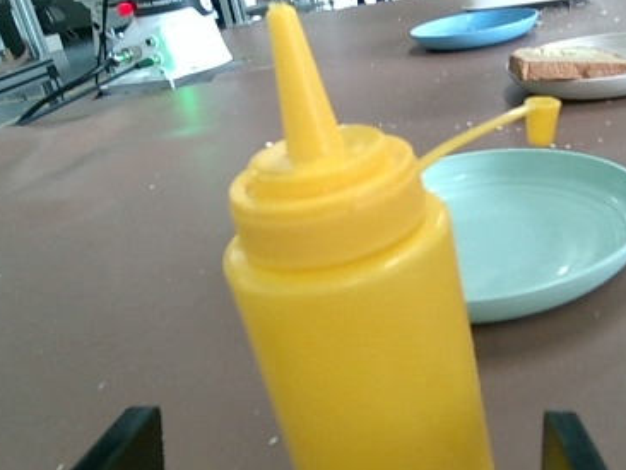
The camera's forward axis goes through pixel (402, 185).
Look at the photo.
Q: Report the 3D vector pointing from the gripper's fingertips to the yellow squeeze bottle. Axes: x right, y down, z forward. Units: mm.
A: (0, -47, -47)
